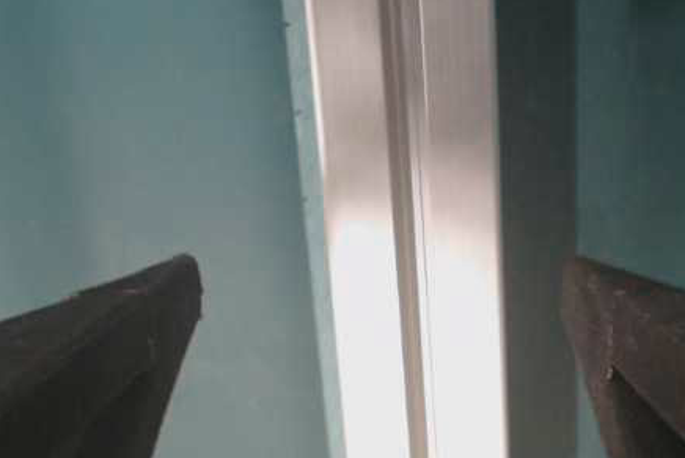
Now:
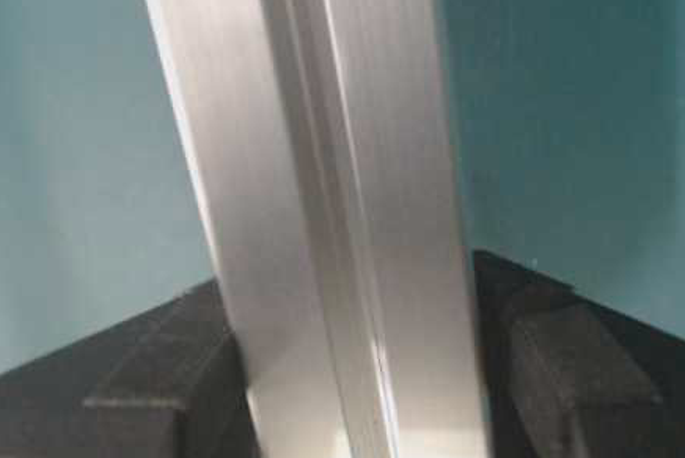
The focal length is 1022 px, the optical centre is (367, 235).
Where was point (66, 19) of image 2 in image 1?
[138, 50]
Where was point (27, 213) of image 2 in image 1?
[73, 274]
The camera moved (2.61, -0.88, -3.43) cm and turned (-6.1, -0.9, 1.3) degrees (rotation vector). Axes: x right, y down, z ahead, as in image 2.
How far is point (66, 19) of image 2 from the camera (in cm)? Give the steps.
Match in image 1: (138, 50)
Lens distortion: small
Without the rotation = (138, 50) rotated by (6.1, 0.9, -1.3) degrees = (144, -59)
Shift in x = 144 - 66 = 78 px
Pixels from centre = 144 - 367 = -223 px
Depth = (focal length * move right - pixels from centre * move ahead) / shift = (1022 * 2.61 - (-223) * (-3.43)) / 78 = (2667.42 - 764.89) / 78 = 1902.53 / 78 = 24.4 cm
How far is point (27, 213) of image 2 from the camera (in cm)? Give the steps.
Match in image 1: (73, 274)
Lens distortion: small
Without the rotation = (73, 274) rotated by (6.1, 0.9, -1.3) degrees = (90, 172)
Shift in x = 90 - 27 = 63 px
Pixels from centre = 90 - 367 = -277 px
Depth = (focal length * move right - pixels from centre * move ahead) / shift = (1022 * 2.61 - (-277) * (-3.43)) / 63 = (2667.42 - 950.11) / 63 = 1717.31 / 63 = 27.3 cm
